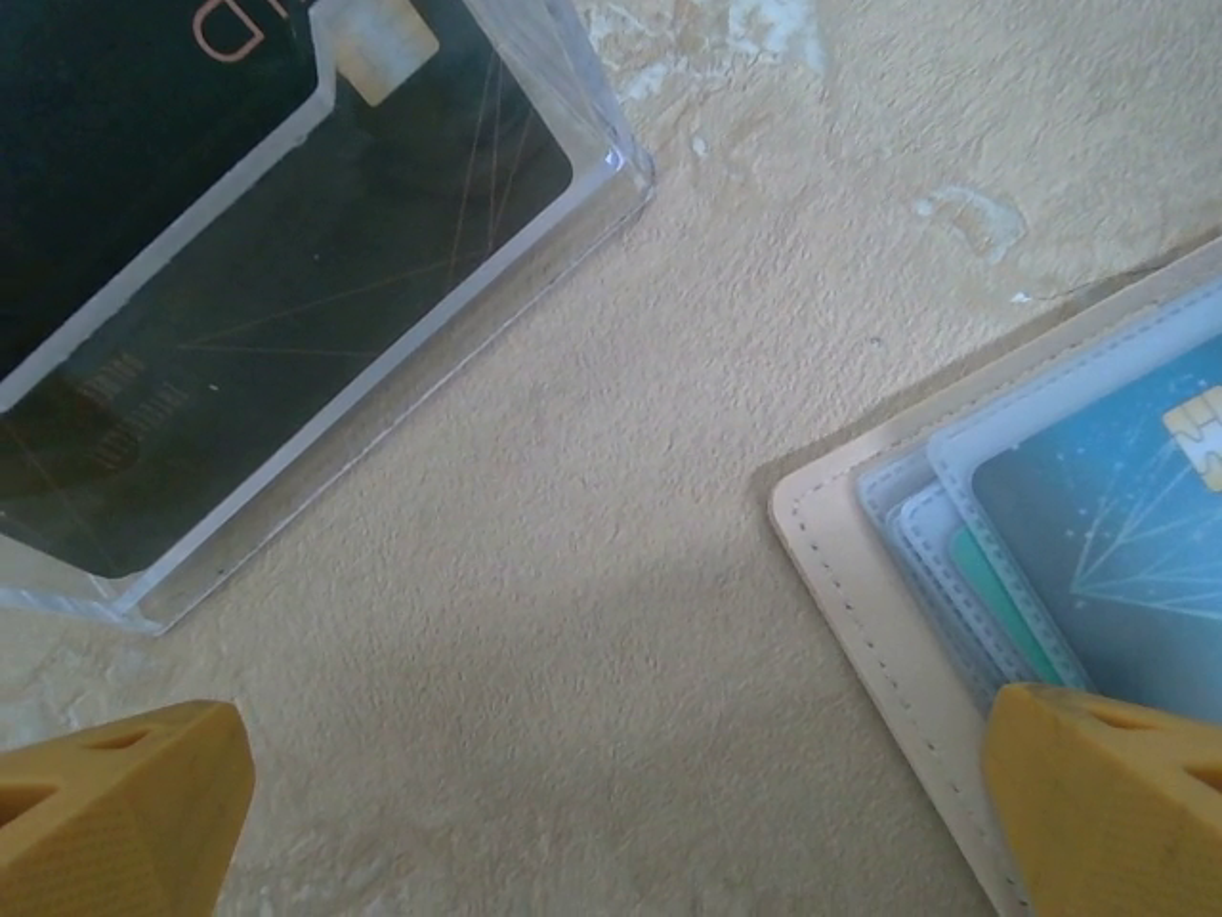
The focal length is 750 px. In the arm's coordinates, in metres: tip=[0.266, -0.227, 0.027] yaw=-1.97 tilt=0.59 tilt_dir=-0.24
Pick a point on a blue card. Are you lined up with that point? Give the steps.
Blue card: pixel (1127, 497)
Going straight down, the gripper lands at: (618, 705)
Error right in the image: about 0.064 m
Error up in the image: about 0.029 m
Image right, in the arm's axes = (cos(yaw), sin(yaw)) = (cos(-1.97), sin(-1.97)) = (-0.389, -0.921)
Image up, in the arm's axes = (-sin(yaw), cos(yaw)) = (0.921, -0.389)
Move = error right * image right + error up * image up = 0.064 * (-0.389, -0.921) + 0.029 * (0.921, -0.389) = (0.002, -0.070) m
New position = tip + move = (0.266, -0.227) + (0.002, -0.070) = (0.268, -0.297) m
Distance to move = sqrt(0.002^2 + (-0.070)^2) = 0.070 m
Lined up (within 0.02 m)? 0.070 >= 0.02, so no
